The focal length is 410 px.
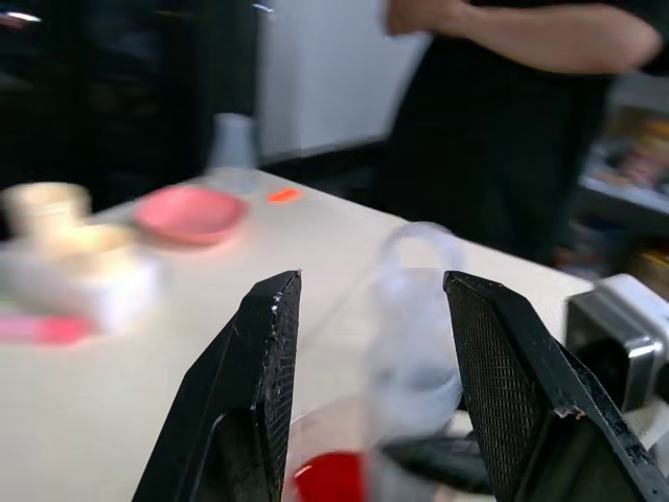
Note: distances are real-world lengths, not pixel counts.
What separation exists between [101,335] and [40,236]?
11.3cm

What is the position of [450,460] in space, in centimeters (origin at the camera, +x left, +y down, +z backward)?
(-4.5, 8.0, -15.7)

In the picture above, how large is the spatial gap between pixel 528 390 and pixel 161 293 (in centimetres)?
46.4

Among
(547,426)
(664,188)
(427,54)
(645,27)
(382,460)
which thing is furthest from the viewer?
(664,188)

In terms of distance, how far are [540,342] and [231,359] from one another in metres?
0.051

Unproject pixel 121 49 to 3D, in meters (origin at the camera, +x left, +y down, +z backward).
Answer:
(0.494, -0.477, -0.962)

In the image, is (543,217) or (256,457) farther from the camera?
(543,217)

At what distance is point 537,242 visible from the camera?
32.12 inches

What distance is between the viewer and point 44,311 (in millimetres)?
414

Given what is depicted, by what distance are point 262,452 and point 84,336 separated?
408mm

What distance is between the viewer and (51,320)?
0.401m

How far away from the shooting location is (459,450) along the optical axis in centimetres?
15.9

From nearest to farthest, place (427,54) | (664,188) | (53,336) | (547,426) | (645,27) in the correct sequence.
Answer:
1. (547,426)
2. (53,336)
3. (645,27)
4. (427,54)
5. (664,188)

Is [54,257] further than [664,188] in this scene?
No

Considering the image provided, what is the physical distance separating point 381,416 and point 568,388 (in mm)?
113

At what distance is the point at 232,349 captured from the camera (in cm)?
6.8

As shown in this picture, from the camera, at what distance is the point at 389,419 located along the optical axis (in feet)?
0.532

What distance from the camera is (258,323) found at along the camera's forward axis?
72mm

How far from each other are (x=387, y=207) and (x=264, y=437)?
31.21 inches

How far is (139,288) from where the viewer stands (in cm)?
42.2

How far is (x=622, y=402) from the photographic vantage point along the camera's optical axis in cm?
16.3

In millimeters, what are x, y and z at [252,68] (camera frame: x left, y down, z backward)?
(194, -448, -1001)

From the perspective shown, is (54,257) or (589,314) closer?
(589,314)
